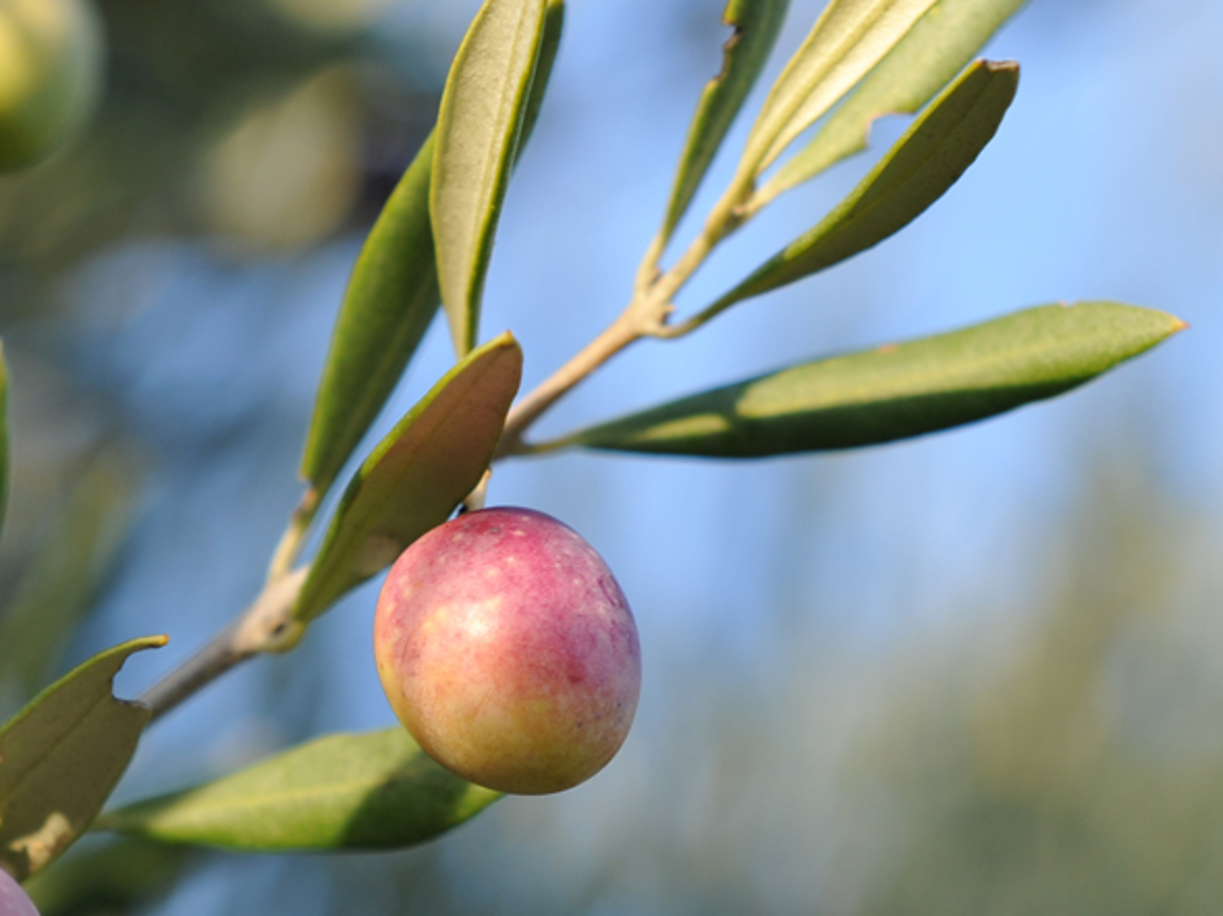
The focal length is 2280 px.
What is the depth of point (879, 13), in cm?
16.6
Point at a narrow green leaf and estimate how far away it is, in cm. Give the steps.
Pixel: (898, 387)
Edges: (576, 439), (1184, 327)
Span in pixels = sqrt((1184 - 576)**2 + (439 - 327)**2) = 618 px
Physical span ~ 4.6 cm
Depth = focal length * physical span / span in pixels = 2280 * 4.6 / 618 = 17.0 cm
